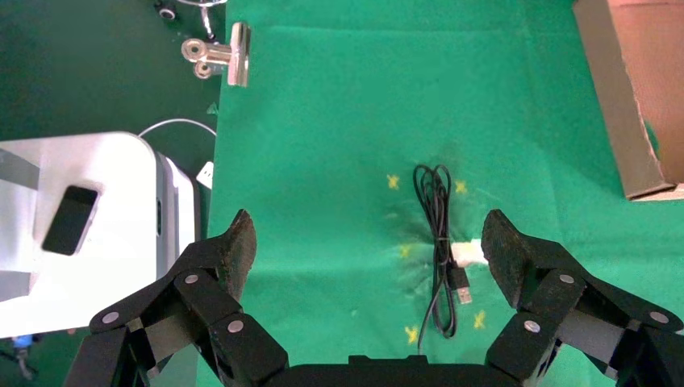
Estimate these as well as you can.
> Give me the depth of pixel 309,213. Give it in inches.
approximately 13.1 in
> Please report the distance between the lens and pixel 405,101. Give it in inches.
approximately 14.5 in
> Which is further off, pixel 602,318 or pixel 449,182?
pixel 449,182
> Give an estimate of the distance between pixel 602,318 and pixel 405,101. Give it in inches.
approximately 12.0 in
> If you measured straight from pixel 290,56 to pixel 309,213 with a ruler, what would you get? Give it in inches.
approximately 6.7 in
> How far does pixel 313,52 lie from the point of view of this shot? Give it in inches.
approximately 14.8 in
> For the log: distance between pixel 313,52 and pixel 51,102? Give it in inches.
approximately 10.6 in
